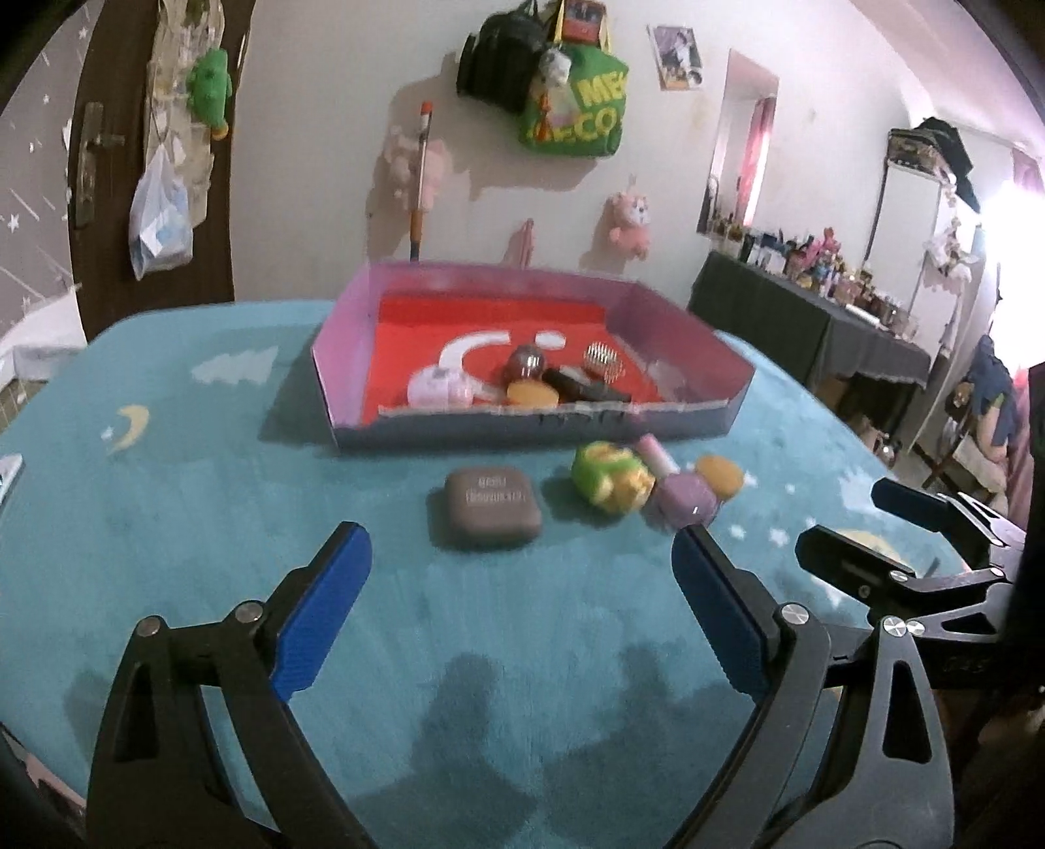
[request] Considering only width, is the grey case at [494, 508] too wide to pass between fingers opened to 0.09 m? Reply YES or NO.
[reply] NO
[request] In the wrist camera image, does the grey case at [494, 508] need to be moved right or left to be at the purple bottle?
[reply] Right
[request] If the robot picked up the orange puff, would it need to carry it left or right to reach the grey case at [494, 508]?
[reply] Left
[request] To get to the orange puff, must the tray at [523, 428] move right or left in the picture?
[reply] Right
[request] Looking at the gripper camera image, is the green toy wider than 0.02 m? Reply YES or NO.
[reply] YES
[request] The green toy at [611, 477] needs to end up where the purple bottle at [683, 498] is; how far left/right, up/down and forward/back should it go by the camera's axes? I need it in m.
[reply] 0.047 m to the right, 0.015 m down, 0.008 m forward
